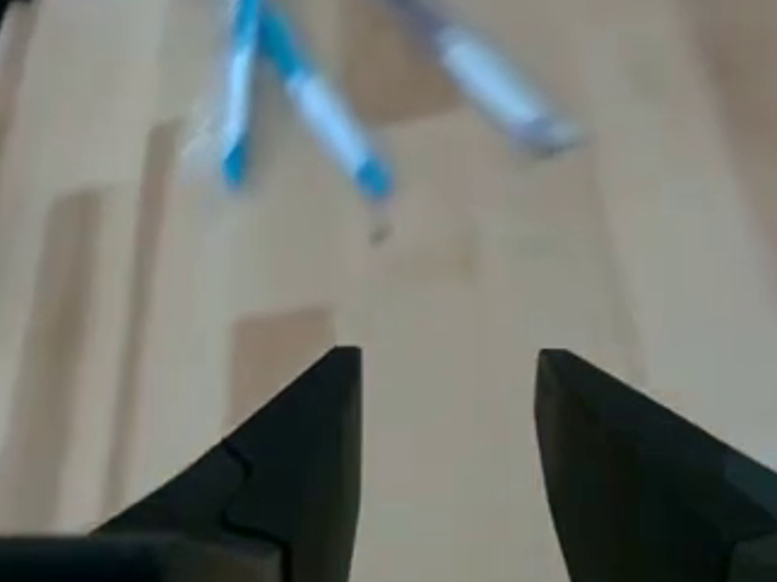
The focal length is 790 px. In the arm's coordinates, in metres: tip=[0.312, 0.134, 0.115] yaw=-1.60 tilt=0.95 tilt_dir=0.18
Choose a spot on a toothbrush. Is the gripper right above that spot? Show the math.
Toothbrush: at (506, 97)
Spot straight below the gripper: (544, 555)
Offset right in the image ≈ 0.005 m (measured parallel to the ground, though from here the point appears left of the landing spot)
Offset up in the image ≈ 0.158 m
Image right, in the arm's axes = (cos(yaw), sin(yaw)) = (cos(-1.60), sin(-1.60)) = (-0.029, -1.000)
Image up, in the arm's axes = (-sin(yaw), cos(yaw)) = (1.000, -0.029)
Move = offset right × image right + offset up × image up = 0.005 × (-0.029, -1.000) + 0.158 × (1.000, -0.029) = (0.158, -0.010) m
New position = tip + move = (0.312, 0.134) + (0.158, -0.010) = (0.470, 0.124) m
Length of the move = √(0.158² + (-0.010)²) = 0.158 m
Lined up (within 0.02 m)? 0.158 ≥ 0.02, so no
